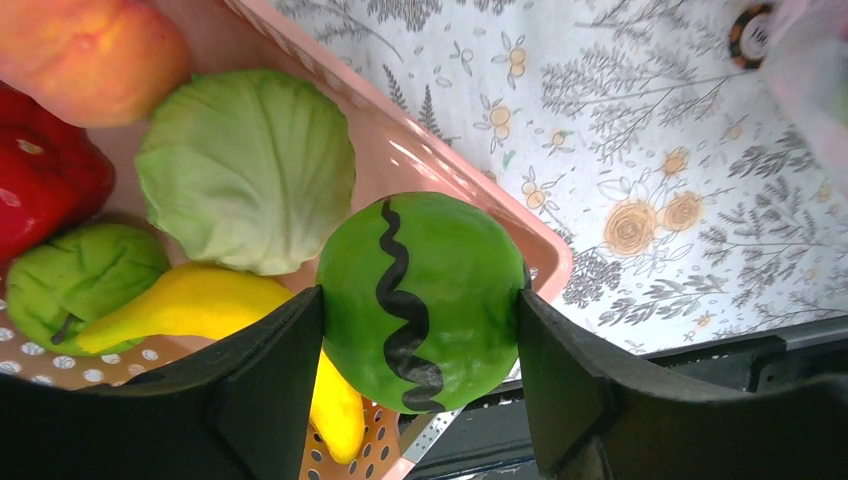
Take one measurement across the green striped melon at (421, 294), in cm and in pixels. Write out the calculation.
Physical size ≈ 7.2 cm
Edge pixels: (421, 192), (421, 413)
Size in pixels = 413 - 192 = 221 px
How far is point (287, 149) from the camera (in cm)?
17.9
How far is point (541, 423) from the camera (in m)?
0.112
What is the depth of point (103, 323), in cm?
18.4
